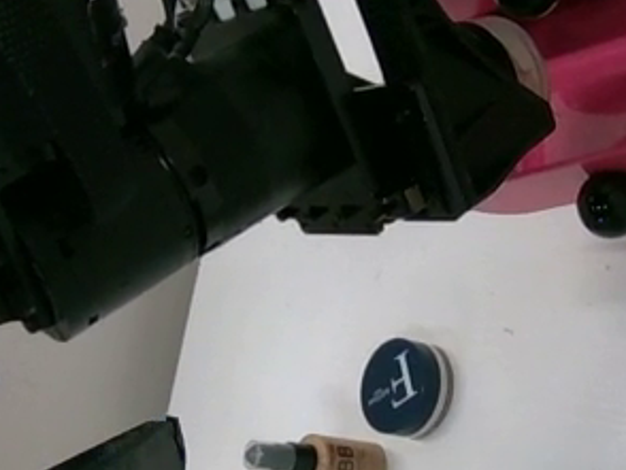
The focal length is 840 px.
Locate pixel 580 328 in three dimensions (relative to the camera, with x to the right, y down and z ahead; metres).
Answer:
(0.150, 0.052, 0.453)

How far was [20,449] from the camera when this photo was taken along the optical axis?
82.8cm

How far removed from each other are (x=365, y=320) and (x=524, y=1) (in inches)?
12.85

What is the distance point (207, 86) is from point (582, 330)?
288 mm

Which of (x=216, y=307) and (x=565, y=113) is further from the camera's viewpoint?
(x=216, y=307)

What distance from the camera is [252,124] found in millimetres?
253

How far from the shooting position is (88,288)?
226mm

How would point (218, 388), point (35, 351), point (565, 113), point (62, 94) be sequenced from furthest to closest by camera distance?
point (35, 351)
point (218, 388)
point (565, 113)
point (62, 94)

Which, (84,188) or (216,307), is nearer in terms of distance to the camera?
(84,188)

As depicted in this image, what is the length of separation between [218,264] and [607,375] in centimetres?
47.7

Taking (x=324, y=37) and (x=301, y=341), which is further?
(x=301, y=341)

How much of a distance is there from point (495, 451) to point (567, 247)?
0.422 ft

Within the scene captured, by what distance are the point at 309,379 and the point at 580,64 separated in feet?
1.119

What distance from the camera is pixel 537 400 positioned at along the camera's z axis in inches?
18.25

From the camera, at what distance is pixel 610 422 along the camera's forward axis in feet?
1.373

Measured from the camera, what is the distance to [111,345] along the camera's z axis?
0.877 meters

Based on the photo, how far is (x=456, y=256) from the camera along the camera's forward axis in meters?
0.556

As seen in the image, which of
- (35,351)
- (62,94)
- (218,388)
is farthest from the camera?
(35,351)

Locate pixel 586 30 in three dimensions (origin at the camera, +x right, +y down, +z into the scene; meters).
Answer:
(0.134, -0.100, 0.407)

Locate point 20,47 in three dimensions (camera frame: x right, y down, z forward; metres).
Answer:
(-0.062, -0.039, 0.197)

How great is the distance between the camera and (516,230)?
516 mm

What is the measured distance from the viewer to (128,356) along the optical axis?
88.3 cm
